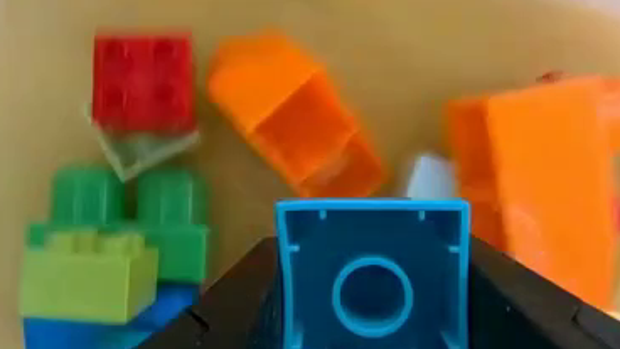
- the blue block located at (x=373, y=300) camera depth: 96 millimeters
- deeper object, the spot at pixel (x=24, y=292) vs the spot at pixel (x=398, y=71): The spot at pixel (x=398, y=71)
- the spot at pixel (x=278, y=22) distance from viewpoint: 231 millimeters
- the spot at pixel (x=518, y=75) camera range: 230 millimeters
- the spot at pixel (x=176, y=51) z-depth: 184 millimeters
- the spot at pixel (x=21, y=88) distance from viewpoint: 231 millimeters
- depth at the spot at pixel (x=413, y=68): 230 millimeters
